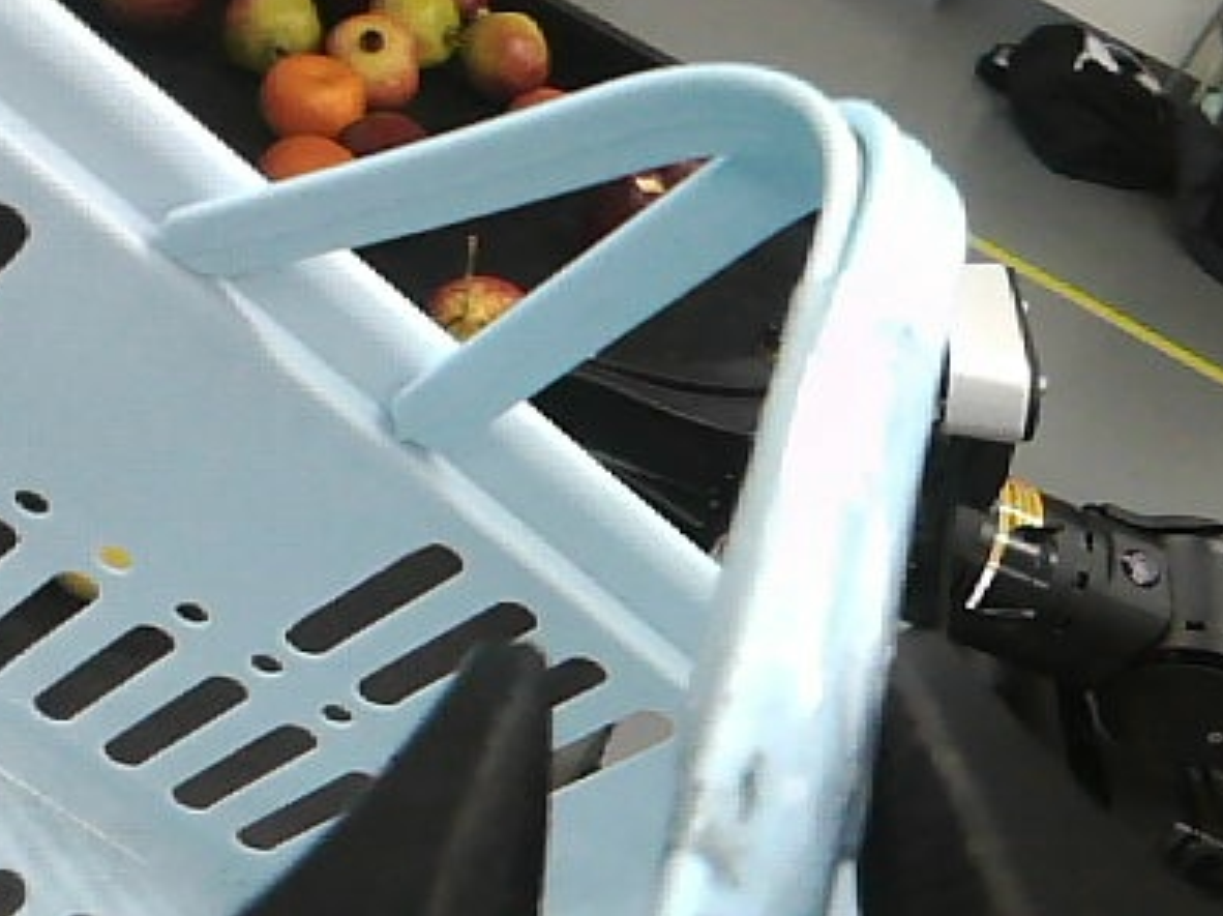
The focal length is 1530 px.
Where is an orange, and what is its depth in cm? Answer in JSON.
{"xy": [308, 94], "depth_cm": 109.8}
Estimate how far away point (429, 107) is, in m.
1.255
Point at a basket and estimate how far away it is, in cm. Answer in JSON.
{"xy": [144, 516], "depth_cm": 25.5}
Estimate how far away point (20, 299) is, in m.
0.231
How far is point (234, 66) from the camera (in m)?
1.199
